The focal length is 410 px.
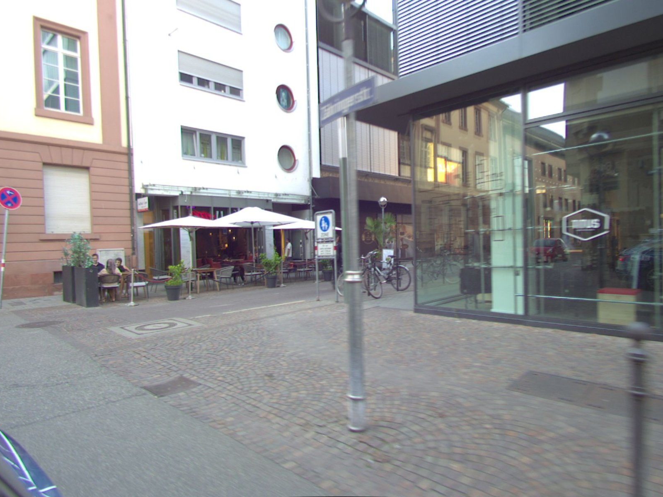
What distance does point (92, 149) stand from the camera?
1405 cm

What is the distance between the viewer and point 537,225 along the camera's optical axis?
265 inches

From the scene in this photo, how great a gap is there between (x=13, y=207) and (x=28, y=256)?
220 centimetres

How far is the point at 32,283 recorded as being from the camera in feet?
42.2

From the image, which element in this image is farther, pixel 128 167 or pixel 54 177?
pixel 128 167

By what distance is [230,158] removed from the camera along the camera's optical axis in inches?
708

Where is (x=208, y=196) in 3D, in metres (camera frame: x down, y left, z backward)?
(-2.10, 5.04, -17.10)

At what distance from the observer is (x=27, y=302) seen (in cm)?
1202

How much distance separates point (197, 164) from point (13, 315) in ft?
28.5

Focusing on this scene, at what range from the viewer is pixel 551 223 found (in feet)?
20.7

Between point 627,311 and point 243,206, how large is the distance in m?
15.2

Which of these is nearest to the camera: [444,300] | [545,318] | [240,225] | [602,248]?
[545,318]

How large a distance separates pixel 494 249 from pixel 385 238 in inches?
560

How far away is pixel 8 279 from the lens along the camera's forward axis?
12.5 m

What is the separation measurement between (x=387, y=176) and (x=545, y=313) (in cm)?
1929

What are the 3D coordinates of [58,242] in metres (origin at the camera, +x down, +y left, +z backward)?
(-0.19, 8.69, -13.40)

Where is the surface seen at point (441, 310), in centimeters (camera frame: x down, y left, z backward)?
(108, -200, -740)

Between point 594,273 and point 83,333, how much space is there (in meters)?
8.35

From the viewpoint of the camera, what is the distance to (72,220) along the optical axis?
13.9 meters

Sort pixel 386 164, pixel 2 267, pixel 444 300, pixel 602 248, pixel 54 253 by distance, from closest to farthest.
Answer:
pixel 444 300 < pixel 602 248 < pixel 2 267 < pixel 54 253 < pixel 386 164

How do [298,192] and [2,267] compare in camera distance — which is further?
[298,192]

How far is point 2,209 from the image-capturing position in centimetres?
1245

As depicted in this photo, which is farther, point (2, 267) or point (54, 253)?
point (54, 253)
